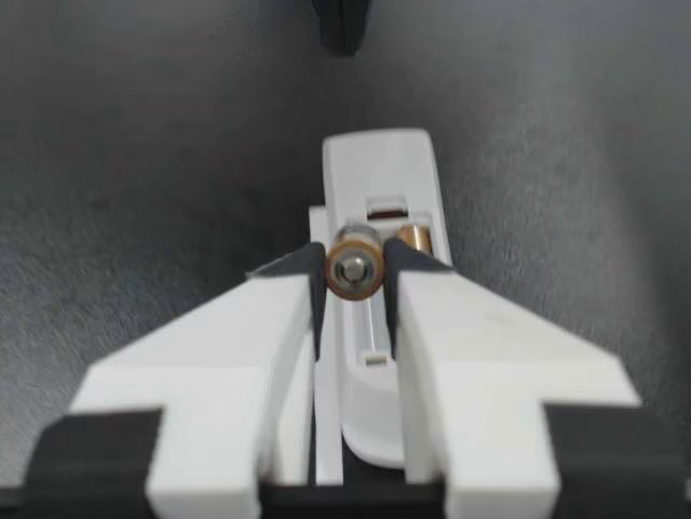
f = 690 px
At what distance from the camera does the remote located at x=377, y=162 appear? Use centimetres.

27

Which object has the greater depth, pixel x=632, y=313 or pixel x=275, y=36?

pixel x=275, y=36

How much distance separates the camera from pixel x=84, y=224? Use centimetres.

30

What is the direct line distance between the remote located at x=377, y=162 and pixel x=219, y=136? Use centimetres.

9

